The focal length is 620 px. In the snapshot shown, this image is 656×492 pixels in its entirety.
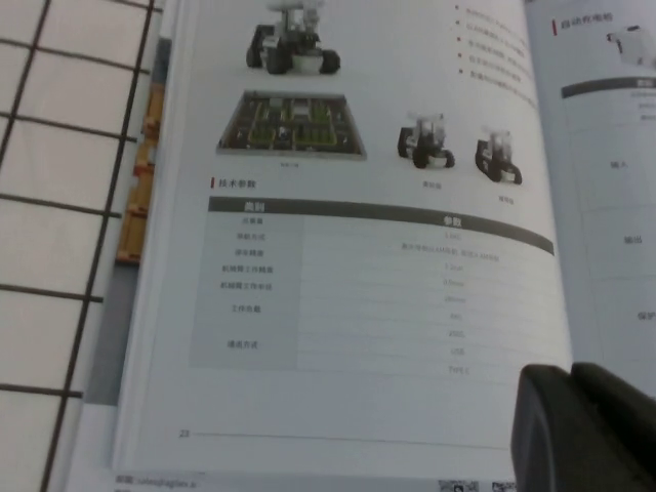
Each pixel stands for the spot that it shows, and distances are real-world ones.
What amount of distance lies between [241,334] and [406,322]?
0.080 m

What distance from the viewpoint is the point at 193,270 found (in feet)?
0.948

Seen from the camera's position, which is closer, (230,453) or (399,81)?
(230,453)

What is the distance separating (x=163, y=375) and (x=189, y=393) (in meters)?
0.014

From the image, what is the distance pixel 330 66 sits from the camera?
347 millimetres

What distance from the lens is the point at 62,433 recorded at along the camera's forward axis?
0.849 feet

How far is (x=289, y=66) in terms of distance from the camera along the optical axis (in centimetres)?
34.1

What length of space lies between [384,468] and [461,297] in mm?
93

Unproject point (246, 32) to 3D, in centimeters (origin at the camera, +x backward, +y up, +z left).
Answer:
(-34.7, 12.4, 4.3)

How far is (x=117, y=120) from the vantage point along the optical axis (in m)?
0.319

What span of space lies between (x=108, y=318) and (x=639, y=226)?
293 millimetres

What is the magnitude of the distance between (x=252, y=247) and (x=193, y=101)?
88 mm

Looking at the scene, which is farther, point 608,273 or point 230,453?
point 608,273

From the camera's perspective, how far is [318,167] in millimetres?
319

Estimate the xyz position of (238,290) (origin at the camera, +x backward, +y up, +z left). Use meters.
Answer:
(-0.288, -0.017, 0.040)

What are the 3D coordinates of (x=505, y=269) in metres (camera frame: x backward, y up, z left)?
(-0.326, -0.008, -0.095)

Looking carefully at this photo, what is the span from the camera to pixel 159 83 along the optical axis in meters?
0.331

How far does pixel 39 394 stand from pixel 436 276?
0.622 ft

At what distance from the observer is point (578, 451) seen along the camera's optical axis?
0.268ft

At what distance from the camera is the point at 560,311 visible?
33.1 centimetres
